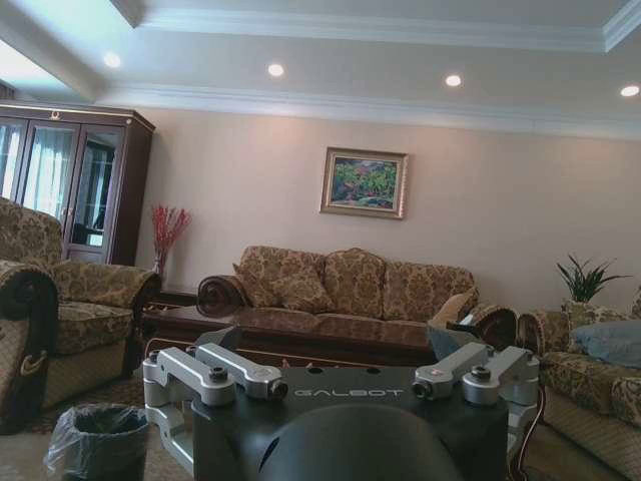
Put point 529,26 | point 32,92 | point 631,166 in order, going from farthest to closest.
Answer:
point 32,92, point 631,166, point 529,26

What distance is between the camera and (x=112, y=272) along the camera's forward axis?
2382mm

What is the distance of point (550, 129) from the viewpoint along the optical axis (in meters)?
3.698

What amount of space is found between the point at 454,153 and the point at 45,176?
390.1 centimetres

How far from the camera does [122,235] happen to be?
3658mm

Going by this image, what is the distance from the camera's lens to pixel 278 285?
10.810 ft

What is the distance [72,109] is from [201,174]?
1292 millimetres

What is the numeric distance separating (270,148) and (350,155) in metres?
0.789

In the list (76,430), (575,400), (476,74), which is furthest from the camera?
(476,74)

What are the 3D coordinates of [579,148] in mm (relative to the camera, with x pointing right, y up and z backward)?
(2503, 903, -3667)

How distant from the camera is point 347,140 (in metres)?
3.852

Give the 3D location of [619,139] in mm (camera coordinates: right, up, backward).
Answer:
(2869, 983, -3647)

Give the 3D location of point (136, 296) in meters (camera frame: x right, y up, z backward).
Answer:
(-1.058, -0.310, -2.321)

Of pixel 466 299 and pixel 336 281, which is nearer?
pixel 466 299

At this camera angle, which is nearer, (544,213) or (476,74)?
(476,74)

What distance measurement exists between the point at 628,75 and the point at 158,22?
3657mm

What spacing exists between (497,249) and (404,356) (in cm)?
248.2

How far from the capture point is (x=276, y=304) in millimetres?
3149

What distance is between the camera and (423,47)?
2.909m

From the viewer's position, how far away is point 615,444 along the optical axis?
1.711 meters

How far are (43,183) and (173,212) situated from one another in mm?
1222

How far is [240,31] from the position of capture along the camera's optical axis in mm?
2950

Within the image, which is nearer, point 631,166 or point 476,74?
point 476,74
